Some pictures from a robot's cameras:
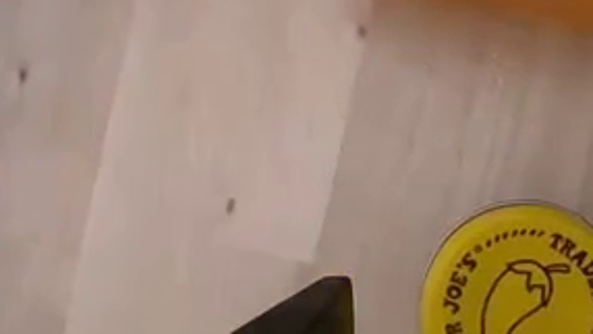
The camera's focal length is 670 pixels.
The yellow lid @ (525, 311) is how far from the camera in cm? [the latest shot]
14.0 cm

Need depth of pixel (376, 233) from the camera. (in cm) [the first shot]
25.7 cm

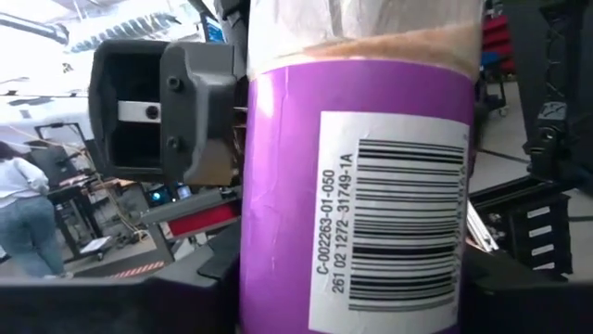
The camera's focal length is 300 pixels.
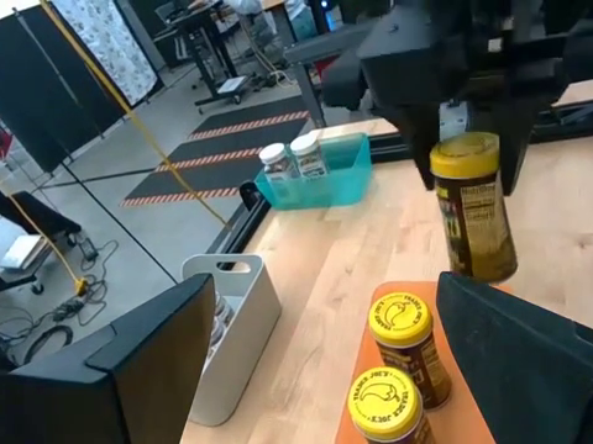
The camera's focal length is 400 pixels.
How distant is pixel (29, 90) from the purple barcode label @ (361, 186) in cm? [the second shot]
559.4 cm

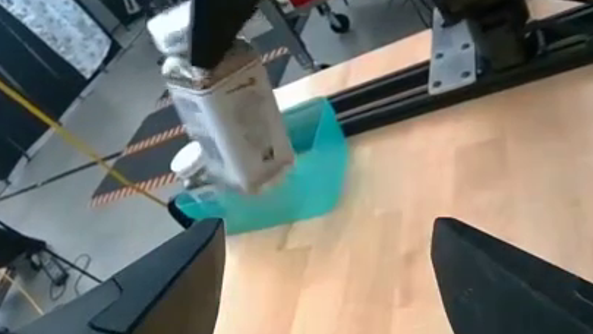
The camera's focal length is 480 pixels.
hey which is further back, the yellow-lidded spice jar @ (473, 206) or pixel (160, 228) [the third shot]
pixel (160, 228)

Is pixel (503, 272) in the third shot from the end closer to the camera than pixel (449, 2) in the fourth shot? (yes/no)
yes

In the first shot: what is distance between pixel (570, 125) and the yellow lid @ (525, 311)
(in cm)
12.3 cm

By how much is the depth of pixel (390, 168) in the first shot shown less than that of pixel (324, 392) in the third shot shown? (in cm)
15.8 cm

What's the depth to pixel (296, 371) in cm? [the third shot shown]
44.8 cm

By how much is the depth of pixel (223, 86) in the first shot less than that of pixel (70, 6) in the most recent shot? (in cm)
519.8 cm

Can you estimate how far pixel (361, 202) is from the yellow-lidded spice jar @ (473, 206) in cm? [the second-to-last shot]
38.0 cm

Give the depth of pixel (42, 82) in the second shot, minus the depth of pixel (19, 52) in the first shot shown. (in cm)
380.7 cm

